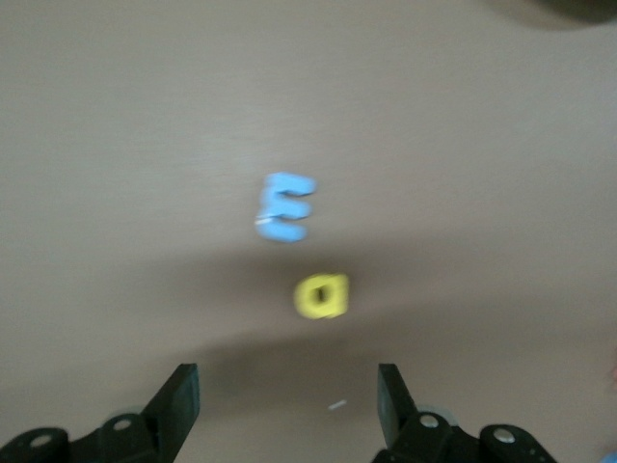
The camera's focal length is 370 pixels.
measured depth of the spot at (322, 302) - 22.1 cm.
est. distance the spot at (544, 162) to the spot at (109, 349) - 28.9 cm.
the spot at (495, 372) depth estimate - 24.4 cm.
the spot at (109, 349) depth value - 21.2 cm.
the spot at (79, 332) depth value - 20.9 cm.
real distance the spot at (79, 332) to the spot at (495, 372) - 25.7 cm.
the spot at (322, 302) to the spot at (149, 384) straight line - 11.1 cm.
